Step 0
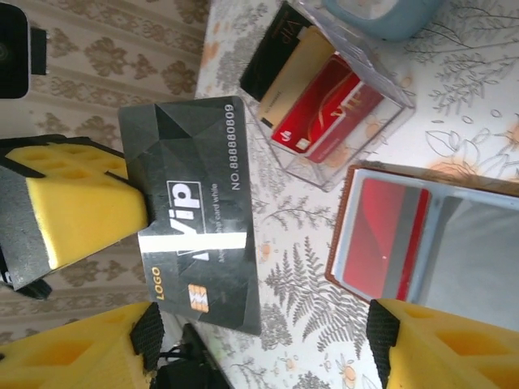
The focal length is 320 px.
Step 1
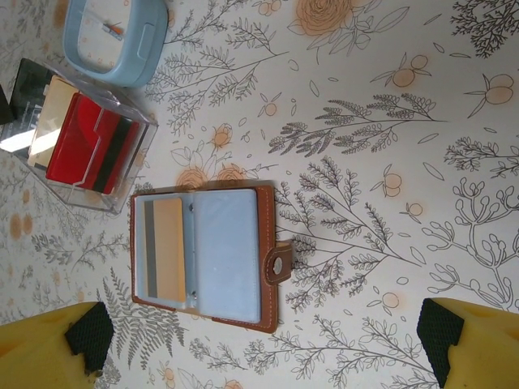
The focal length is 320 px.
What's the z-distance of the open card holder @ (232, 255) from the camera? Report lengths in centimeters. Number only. 23.3
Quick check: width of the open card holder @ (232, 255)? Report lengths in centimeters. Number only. 10.6
